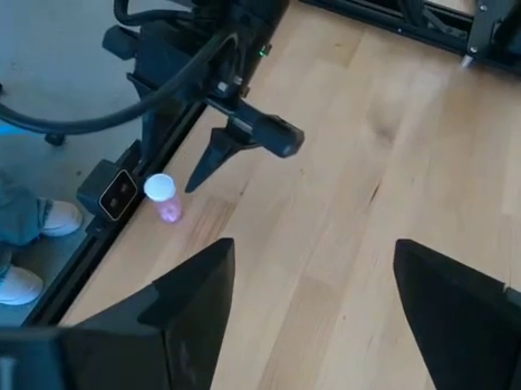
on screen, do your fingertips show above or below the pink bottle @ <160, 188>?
Below.
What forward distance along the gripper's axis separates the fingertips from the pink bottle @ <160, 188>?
22.5 cm.
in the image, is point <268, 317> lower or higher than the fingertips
Lower.
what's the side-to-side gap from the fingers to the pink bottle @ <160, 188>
12.3 cm to the left.
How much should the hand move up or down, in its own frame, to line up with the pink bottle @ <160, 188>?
5.6 cm down.
